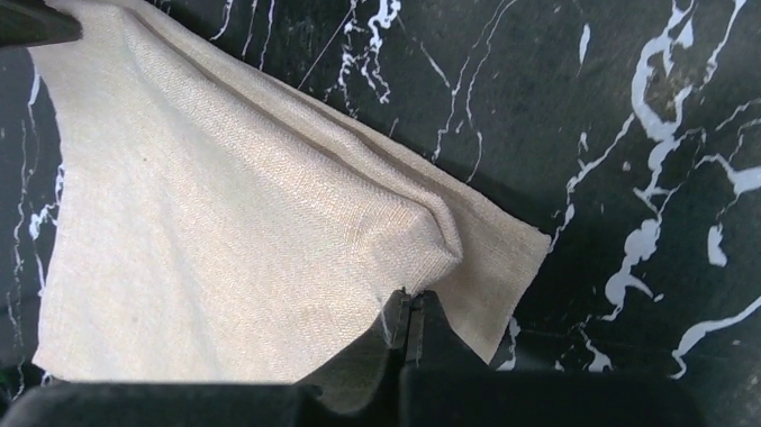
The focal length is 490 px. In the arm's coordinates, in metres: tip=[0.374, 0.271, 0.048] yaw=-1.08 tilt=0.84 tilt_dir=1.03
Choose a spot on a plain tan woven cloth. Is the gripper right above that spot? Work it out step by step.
Plain tan woven cloth: pixel (253, 216)
Where the gripper would land: (456, 279)
Offset right in the picture ≈ -0.102 m
Offset up in the picture ≈ 0.017 m
Picture right, in the arm's axes = (cos(yaw), sin(yaw)) = (cos(-1.08), sin(-1.08)) = (0.471, -0.882)
Picture up, in the arm's axes = (-sin(yaw), cos(yaw)) = (0.882, 0.471)
Move = offset right · picture right + offset up · picture up = -0.102 · (0.471, -0.882) + 0.017 · (0.882, 0.471) = (-0.033, 0.098) m
Goal = tip + move = (0.374, 0.271) + (-0.033, 0.098) = (0.341, 0.369) m
Length of the move = √((-0.033)² + 0.098²) = 0.103 m
Lined up (within 0.02 m)? 0.103 ≥ 0.02, so no
